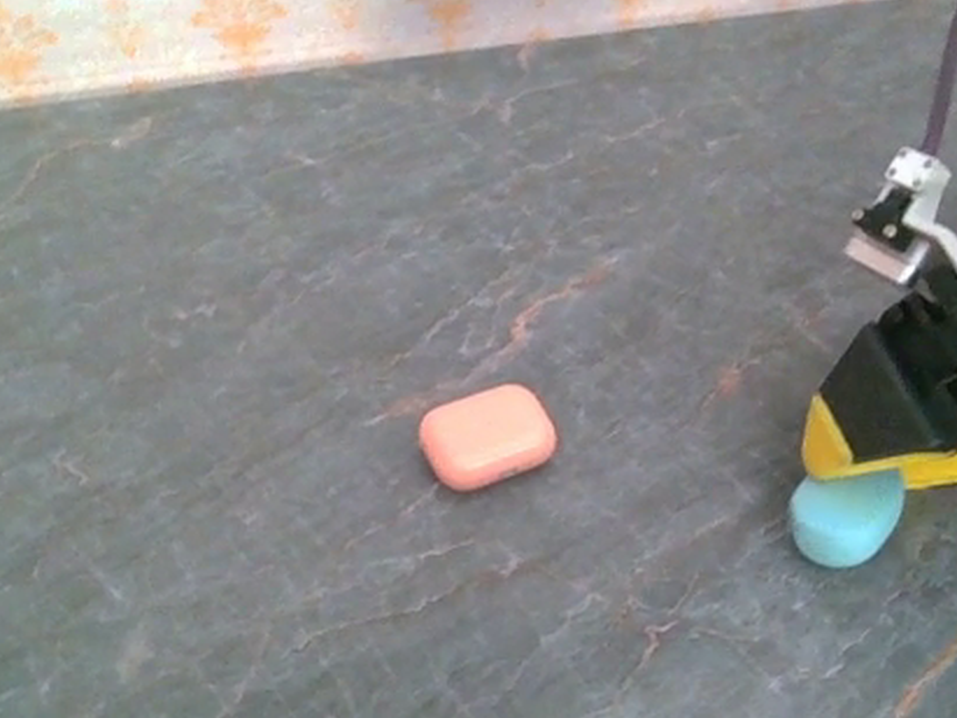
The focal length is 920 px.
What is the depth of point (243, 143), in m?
0.572
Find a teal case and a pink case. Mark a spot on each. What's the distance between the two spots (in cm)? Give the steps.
Teal case: at (846, 525), depth ≈ 39.4 cm
Pink case: at (490, 437), depth ≈ 41.8 cm
Offset across the image ≈ 15.9 cm
Depth offset = 41.8 - 39.4 = 2.4 cm
Straight-line distance = sqrt(offset across the image^2 + depth offset^2) = sqrt(15.9^2 + 2.4^2) = 16.1 cm
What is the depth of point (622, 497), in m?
0.427
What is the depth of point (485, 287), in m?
0.507
